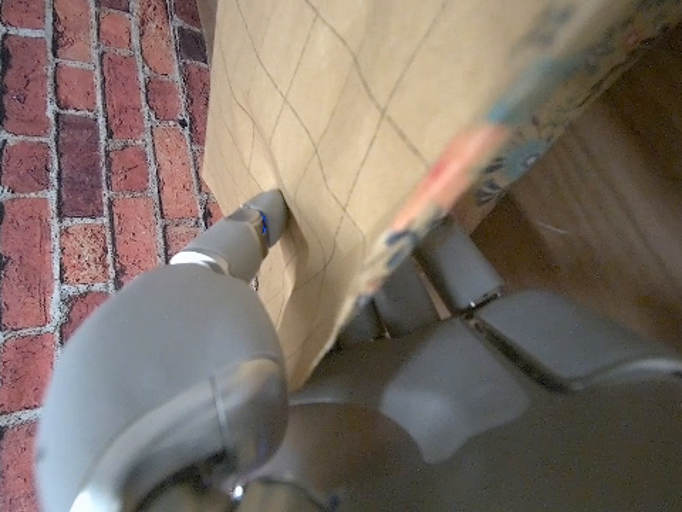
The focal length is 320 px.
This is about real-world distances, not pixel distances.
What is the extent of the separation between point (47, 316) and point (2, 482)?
0.175 meters

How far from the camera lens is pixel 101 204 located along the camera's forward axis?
0.468m

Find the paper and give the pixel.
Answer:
(367,115)

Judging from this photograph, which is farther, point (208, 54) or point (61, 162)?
point (208, 54)

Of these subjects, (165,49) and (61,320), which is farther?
(165,49)

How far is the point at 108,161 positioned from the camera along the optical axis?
49.7cm

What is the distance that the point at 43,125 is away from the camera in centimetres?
47.3

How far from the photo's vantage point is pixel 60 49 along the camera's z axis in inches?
20.80

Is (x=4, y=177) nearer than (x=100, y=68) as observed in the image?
Yes

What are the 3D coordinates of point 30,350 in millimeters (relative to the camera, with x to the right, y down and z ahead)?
(-396, 111, 372)

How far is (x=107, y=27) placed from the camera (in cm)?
58.3

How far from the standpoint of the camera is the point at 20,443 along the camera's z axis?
0.341 meters

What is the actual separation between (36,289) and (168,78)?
0.422 meters

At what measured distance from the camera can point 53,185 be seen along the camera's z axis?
1.472 ft

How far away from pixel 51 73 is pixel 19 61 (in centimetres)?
4.5

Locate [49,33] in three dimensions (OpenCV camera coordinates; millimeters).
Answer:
(-515, -359, 529)

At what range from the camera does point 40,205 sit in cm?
43.1

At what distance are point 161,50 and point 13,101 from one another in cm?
26.7
